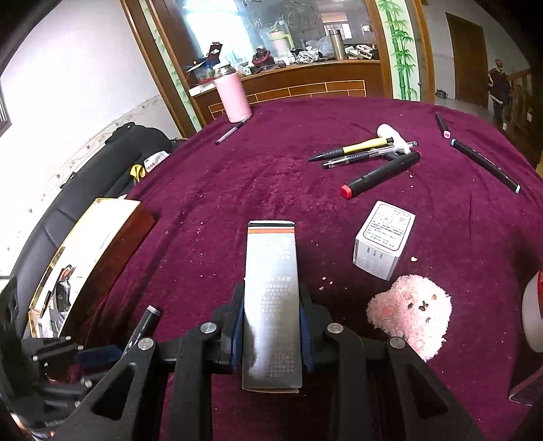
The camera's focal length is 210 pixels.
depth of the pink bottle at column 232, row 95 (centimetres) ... 45.0
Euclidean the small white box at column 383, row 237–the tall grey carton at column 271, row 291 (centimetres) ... 8.6
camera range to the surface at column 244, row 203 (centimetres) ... 25.2
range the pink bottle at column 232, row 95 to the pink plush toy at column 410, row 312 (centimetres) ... 56.9
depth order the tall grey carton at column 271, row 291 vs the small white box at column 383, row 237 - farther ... small white box
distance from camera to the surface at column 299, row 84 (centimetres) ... 86.8
